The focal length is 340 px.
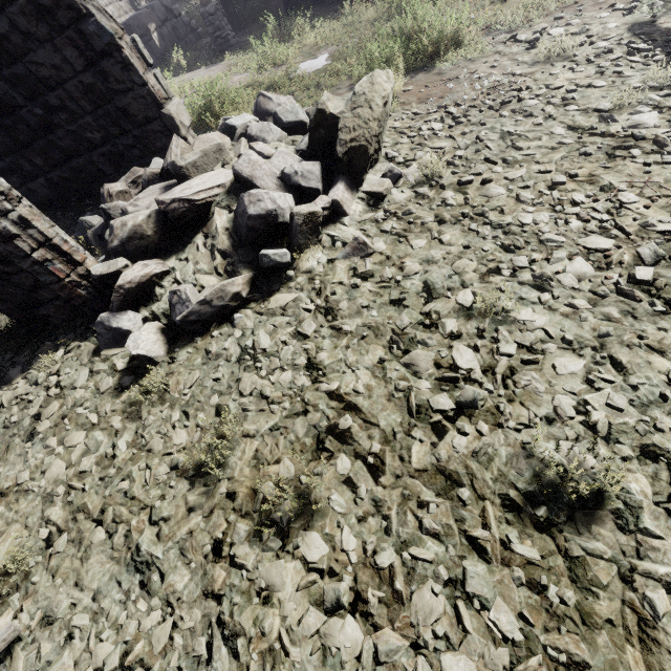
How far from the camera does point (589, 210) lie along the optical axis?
117 inches

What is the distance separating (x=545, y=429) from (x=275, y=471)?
5.82 ft

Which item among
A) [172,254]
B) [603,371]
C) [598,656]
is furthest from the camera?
[172,254]

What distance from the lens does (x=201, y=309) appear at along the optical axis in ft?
10.5

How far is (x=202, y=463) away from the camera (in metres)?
2.56

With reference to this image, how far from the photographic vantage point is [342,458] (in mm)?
2289

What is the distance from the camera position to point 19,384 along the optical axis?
3.60 metres

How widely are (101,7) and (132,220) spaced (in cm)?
342

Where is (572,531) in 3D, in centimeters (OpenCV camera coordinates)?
(126, 103, 177)

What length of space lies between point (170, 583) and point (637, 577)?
261 cm

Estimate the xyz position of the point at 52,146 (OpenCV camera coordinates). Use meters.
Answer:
(-4.63, -3.10, 5.49)

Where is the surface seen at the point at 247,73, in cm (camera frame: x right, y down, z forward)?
(-220, -657, 842)

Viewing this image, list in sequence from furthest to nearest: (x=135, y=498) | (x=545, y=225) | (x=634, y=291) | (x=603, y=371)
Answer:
(x=545, y=225) > (x=135, y=498) > (x=634, y=291) > (x=603, y=371)

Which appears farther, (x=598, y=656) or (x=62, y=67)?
(x=62, y=67)

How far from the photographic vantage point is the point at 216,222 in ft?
12.0

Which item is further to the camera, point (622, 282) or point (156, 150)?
point (156, 150)

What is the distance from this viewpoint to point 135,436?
287cm

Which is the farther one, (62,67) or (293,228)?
(62,67)

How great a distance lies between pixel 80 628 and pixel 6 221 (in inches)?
132

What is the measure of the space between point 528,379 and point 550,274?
3.24 ft

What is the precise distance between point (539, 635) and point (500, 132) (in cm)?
468

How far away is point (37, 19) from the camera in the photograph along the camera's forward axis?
14.1 ft

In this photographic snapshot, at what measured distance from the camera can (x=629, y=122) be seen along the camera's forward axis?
348 centimetres
